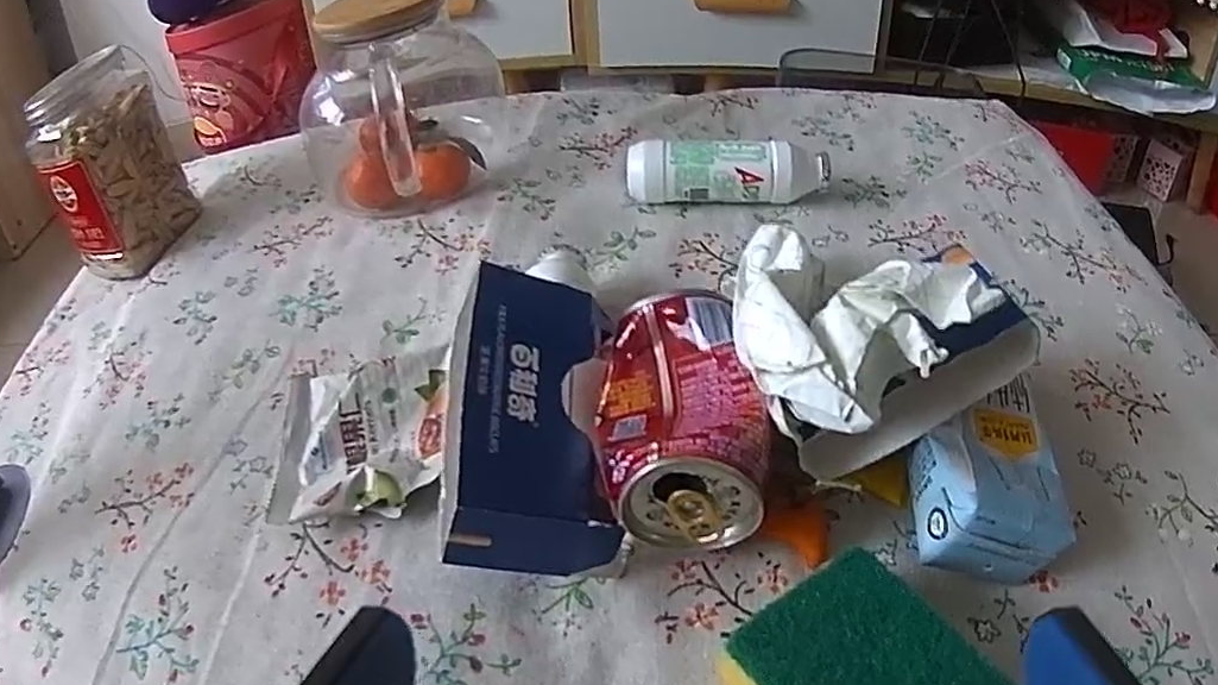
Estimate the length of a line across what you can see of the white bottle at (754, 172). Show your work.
Real span ≈ 12.0 cm
Edge pixels: (625, 172), (832, 172)
Span in pixels = 832 - 625 = 207 px
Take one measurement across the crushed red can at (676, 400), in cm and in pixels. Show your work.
Real span ≈ 9.3 cm
Edge pixels: (655, 298), (708, 549)
Span in pixels = √((708 - 655)² + (549 - 298)²) = 257 px
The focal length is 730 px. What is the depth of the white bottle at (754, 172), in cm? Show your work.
Depth = focal length · real span / span in pixels = 730 · 12.0 / 207 = 42.3 cm
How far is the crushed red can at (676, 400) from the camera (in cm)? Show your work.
Depth = focal length · real span / span in pixels = 730 · 9.3 / 257 = 26.4 cm
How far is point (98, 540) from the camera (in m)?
0.242
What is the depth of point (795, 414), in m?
0.232
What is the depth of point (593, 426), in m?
0.253
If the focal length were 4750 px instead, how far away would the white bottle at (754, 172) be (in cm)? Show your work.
Depth = focal length · real span / span in pixels = 4750 · 12.0 / 207 = 275.4 cm
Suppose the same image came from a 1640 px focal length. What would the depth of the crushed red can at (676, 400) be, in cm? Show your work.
Depth = focal length · real span / span in pixels = 1640 · 9.3 / 257 = 59.3 cm
